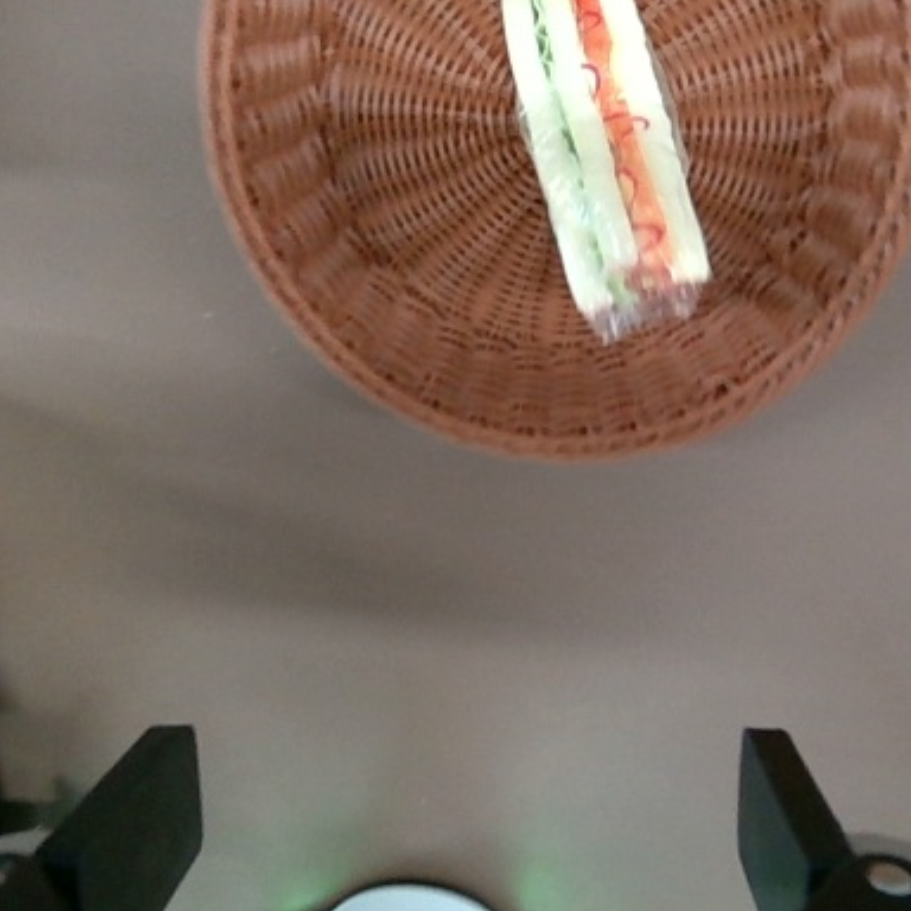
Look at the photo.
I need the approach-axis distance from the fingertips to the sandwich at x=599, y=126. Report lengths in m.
0.191 m

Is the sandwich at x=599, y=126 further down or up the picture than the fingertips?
up

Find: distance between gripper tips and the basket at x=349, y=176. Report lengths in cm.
32.3 cm

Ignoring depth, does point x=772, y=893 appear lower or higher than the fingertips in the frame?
lower

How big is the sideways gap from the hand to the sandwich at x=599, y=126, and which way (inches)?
1.3 in to the right

